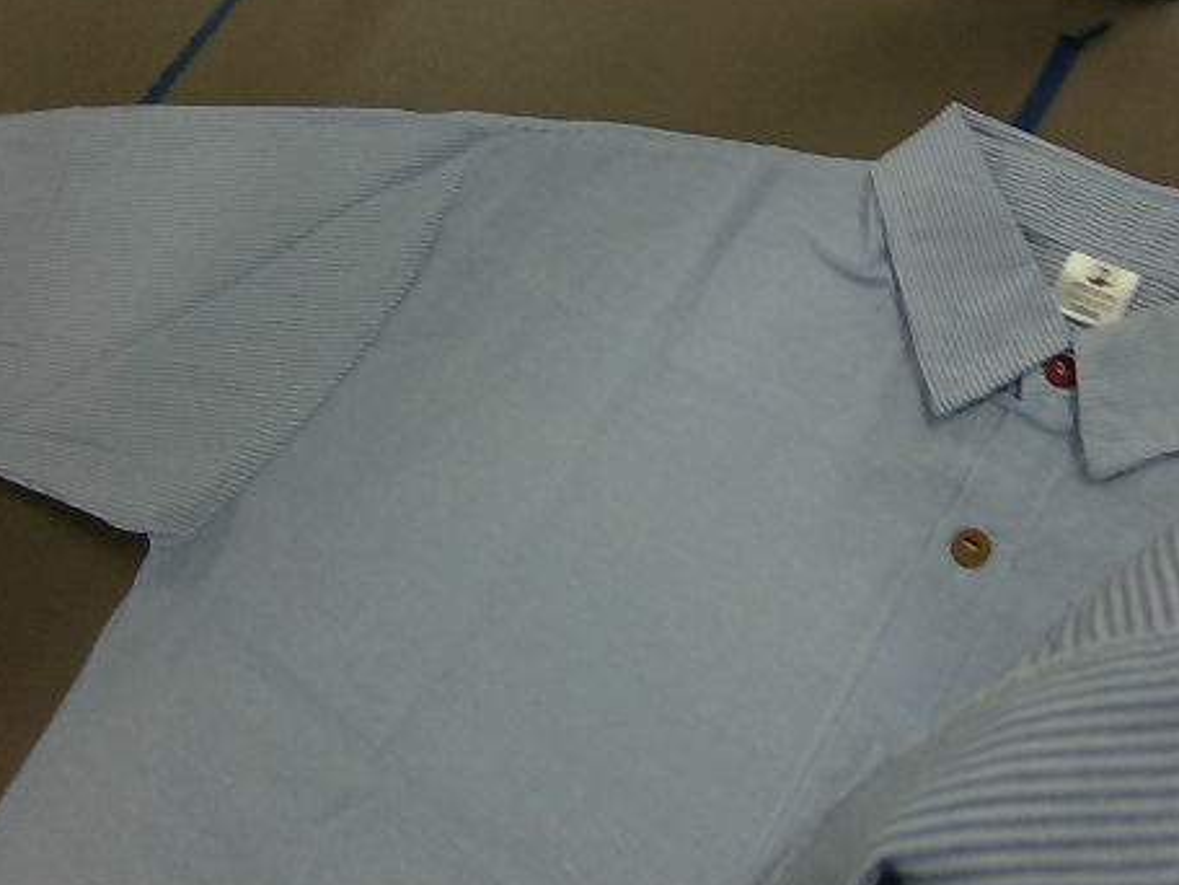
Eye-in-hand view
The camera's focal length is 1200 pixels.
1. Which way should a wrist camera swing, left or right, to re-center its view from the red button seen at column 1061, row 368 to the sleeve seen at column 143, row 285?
left
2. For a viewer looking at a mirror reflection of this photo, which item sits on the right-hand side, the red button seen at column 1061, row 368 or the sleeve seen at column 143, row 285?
the sleeve
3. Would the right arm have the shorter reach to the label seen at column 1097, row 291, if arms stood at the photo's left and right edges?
yes
